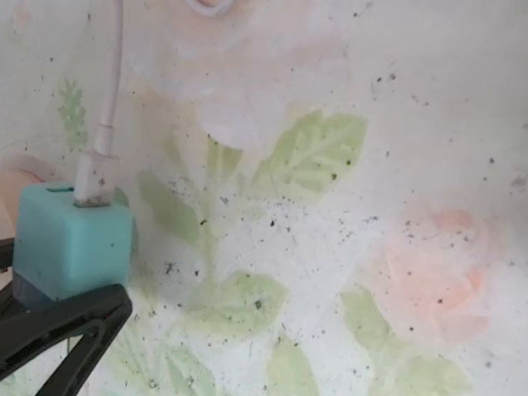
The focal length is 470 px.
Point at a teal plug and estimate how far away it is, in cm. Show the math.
Position in the image: (75, 242)
Edges: (15, 236), (130, 250)
Apparent size = √((130 − 15)² + (250 − 236)²) = 116 px
True size ≈ 4.4 cm
Distance from the camera = focal length × true size ÷ apparent size = 470 × 4.4 ÷ 116 = 17.8 cm
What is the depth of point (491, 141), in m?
0.151
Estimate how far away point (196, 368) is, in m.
0.221
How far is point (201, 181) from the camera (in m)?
0.210
